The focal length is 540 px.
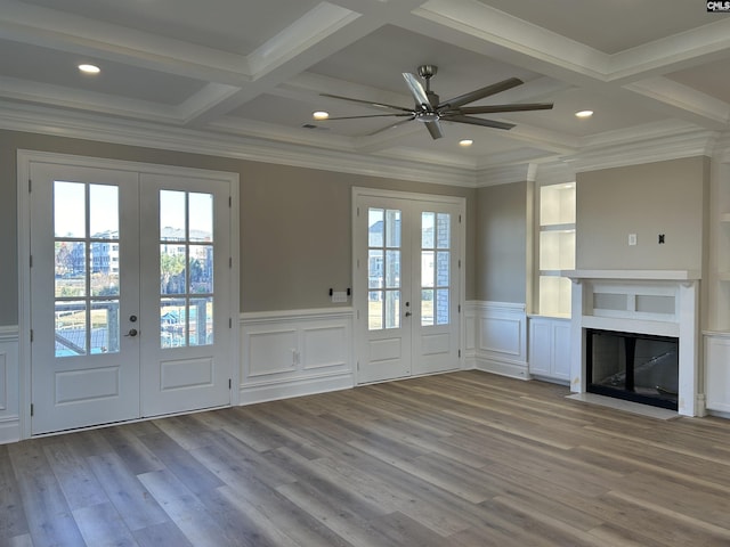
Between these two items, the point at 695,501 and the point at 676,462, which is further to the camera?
the point at 676,462

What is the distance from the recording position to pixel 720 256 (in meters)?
5.17

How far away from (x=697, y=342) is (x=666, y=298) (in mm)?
498

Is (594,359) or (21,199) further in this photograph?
(594,359)

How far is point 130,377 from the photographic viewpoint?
15.9 ft

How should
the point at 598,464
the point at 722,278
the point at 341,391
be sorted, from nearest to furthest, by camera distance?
1. the point at 598,464
2. the point at 722,278
3. the point at 341,391

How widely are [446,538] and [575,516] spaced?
31.6 inches

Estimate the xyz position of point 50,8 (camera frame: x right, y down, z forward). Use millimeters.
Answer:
(-1747, -1474, 3023)

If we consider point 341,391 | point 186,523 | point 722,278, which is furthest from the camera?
point 341,391

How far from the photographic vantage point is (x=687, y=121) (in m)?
4.65

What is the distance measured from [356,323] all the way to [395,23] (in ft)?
12.9

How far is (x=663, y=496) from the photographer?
132 inches

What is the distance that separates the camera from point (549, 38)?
328 centimetres

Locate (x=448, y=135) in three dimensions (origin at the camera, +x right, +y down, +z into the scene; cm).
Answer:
(87, -144, 564)

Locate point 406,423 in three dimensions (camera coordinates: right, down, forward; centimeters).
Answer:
(37, 135, 490)

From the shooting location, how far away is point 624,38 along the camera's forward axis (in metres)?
3.33

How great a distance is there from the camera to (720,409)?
198 inches

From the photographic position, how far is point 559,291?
7094 millimetres

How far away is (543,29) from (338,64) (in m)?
1.36

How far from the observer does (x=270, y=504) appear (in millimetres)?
3244

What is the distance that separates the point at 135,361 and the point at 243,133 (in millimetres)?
2325

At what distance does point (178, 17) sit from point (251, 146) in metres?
2.31
